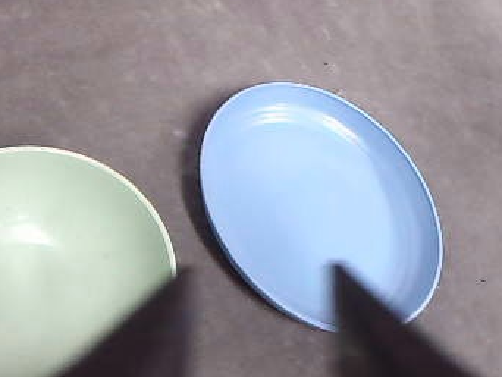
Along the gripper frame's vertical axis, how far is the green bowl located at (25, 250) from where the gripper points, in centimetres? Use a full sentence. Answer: For the arm to point straight at the green bowl located at (25, 250), its up/down shift in the tool frame is 12.9 cm down.
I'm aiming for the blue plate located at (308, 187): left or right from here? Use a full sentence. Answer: In the photo, the blue plate is found to the right of the gripper.
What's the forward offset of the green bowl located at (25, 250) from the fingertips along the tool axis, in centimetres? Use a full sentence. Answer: The forward distance from the fingertips along the gripper's pointing direction to the green bowl is 22.4 cm.
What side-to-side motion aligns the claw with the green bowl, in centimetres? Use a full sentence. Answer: The left/right displacement of the green bowl relative to the tool tip is 13.6 cm left.
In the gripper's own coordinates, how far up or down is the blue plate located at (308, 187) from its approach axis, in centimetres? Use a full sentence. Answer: The TCP, moving up or down in the gripper frame to center on the blue plate located at (308, 187), needs to go 14.8 cm down.
